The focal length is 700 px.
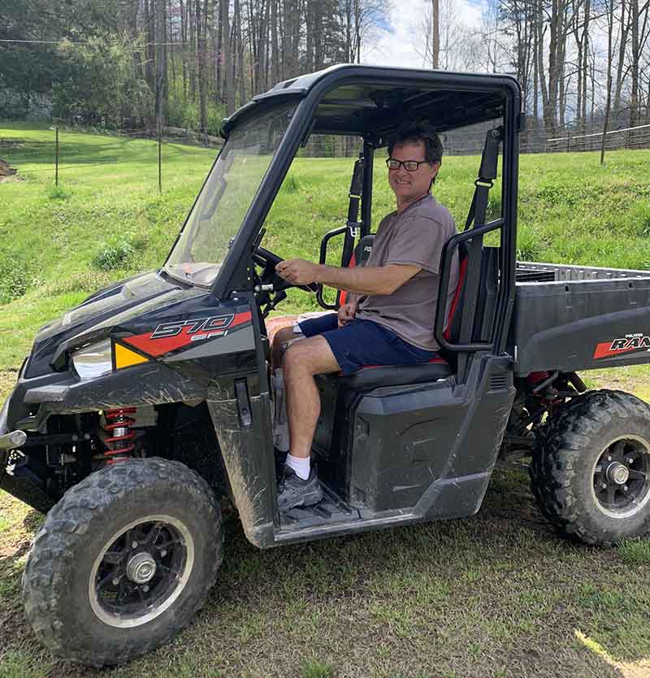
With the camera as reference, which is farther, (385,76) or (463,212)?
(463,212)

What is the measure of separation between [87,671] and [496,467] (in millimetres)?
2440

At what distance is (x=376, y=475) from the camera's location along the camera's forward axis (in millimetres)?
3178

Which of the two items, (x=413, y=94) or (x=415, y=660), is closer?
(x=415, y=660)

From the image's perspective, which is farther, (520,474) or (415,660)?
(520,474)

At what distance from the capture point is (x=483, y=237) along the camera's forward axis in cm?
326

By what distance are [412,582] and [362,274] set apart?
1480 millimetres

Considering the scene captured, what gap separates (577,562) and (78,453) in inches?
97.7

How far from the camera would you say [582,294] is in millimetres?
3512

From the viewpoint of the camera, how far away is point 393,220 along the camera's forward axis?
3434 millimetres

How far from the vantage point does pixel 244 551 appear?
142 inches

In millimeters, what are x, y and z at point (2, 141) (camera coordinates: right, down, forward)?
(-14104, -8604, 30484)

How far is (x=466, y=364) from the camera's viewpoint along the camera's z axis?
3.32 metres

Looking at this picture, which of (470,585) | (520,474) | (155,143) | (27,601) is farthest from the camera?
(155,143)

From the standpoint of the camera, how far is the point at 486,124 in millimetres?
3453

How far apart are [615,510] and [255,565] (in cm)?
191

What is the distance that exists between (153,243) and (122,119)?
3025 cm

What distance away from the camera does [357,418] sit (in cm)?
319

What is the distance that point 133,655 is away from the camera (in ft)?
9.07

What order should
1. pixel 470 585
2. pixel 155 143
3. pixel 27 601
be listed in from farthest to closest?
pixel 155 143
pixel 470 585
pixel 27 601

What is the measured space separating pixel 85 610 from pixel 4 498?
73.9 inches

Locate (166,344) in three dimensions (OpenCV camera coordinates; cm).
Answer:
(-62, 2, 275)

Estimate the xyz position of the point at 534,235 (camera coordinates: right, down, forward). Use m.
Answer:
(3.40, -1.68, 11.35)
